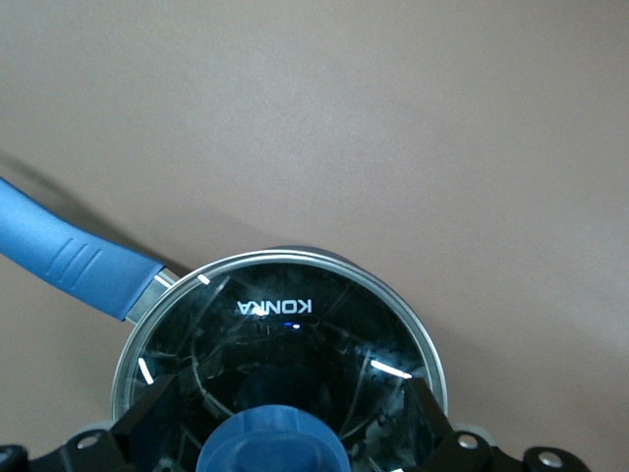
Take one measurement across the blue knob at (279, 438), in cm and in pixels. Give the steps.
Actual span ≈ 5.4 cm
Opposite edges: (207, 438), (338, 438)
Span in the image = 338 - 207 = 131 px
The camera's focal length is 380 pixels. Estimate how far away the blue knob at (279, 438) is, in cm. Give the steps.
Depth = focal length × actual span / span in the image = 380 × 5.4 / 131 = 15.7 cm
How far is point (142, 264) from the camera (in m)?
0.21
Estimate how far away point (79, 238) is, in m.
0.21
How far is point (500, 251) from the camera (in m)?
0.28
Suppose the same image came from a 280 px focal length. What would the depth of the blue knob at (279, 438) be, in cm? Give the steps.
Depth = focal length × actual span / span in the image = 280 × 5.4 / 131 = 11.5 cm
